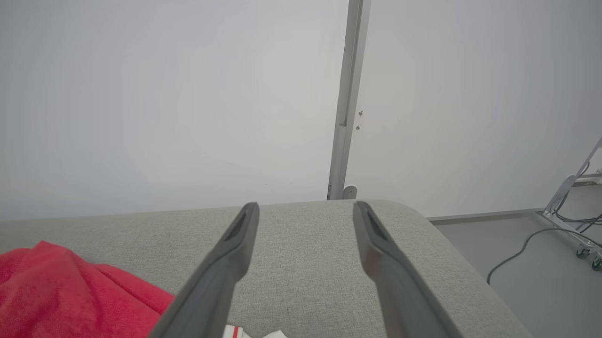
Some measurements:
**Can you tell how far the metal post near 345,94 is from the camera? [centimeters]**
Approx. 53.8 centimeters

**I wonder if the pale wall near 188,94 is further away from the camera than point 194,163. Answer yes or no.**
No

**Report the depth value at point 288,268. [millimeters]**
Approx. 295 millimeters

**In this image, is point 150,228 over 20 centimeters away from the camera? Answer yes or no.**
Yes

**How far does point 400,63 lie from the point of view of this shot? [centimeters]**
Approx. 53.0 centimeters

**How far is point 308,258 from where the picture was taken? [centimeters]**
Approx. 31.2 centimeters

